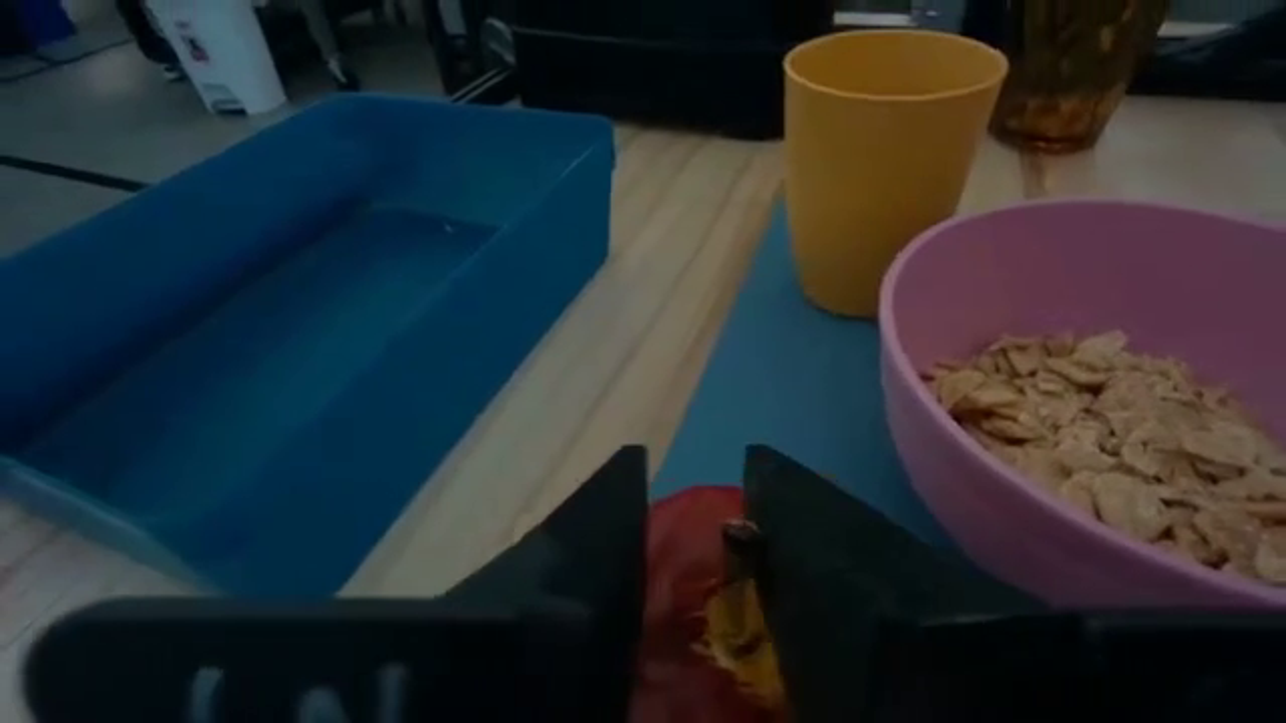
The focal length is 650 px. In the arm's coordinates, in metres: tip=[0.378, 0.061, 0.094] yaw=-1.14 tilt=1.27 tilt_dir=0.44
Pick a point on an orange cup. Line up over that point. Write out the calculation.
Orange cup: pixel (850, 151)
Going straight down, the gripper lands: below the picture
Offset right in the picture ≈ 0.065 m
Offset up in the picture ≈ 0.161 m
Picture right, in the arm's axes = (cos(yaw), sin(yaw)) = (cos(-1.14), sin(-1.14)) = (0.418, -0.909)
Picture up, in the arm's axes = (-sin(yaw), cos(yaw)) = (0.909, 0.418)
Move = offset right · picture right + offset up · picture up = 0.065 · (0.418, -0.909) + 0.161 · (0.909, 0.418) = (0.174, 0.008) m
Target = tip + move = (0.378, 0.061) + (0.174, 0.008) = (0.552, 0.069) m
Length of the move = √(0.174² + 0.008²) = 0.174 m
Lined up already (within 0.02 m)? 0.174 ≥ 0.02, so no
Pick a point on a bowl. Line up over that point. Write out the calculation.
Bowl: pixel (1158, 272)
Going straight down, the gripper lands: below the picture
Offset right in the picture ≈ 0.161 m
Offset up in the picture ≈ 0.116 m
Picture right, in the arm's axes = (cos(yaw), sin(yaw)) = (cos(-1.14), sin(-1.14)) = (0.418, -0.909)
Picture up, in the arm's axes = (-sin(yaw), cos(yaw)) = (0.909, 0.418)
Move = offset right · picture right + offset up · picture up = 0.161 · (0.418, -0.909) + 0.116 · (0.909, 0.418) = (0.173, -0.098) m
Target = tip + move = (0.378, 0.061) + (0.173, -0.098) = (0.551, -0.037) m
Length of the move = √(0.173² + (-0.098)²) = 0.199 m
Lined up already (within 0.02 m)? 0.199 ≥ 0.02, so no
